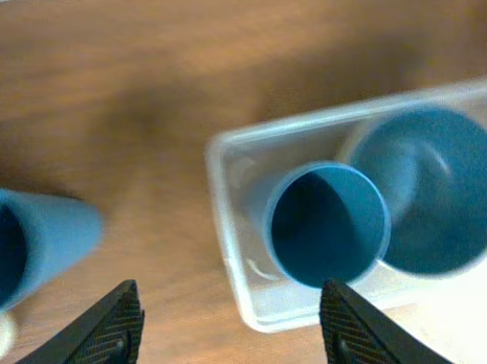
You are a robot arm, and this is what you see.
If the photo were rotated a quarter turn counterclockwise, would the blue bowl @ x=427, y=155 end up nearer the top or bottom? top
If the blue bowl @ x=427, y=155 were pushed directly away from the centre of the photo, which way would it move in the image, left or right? right
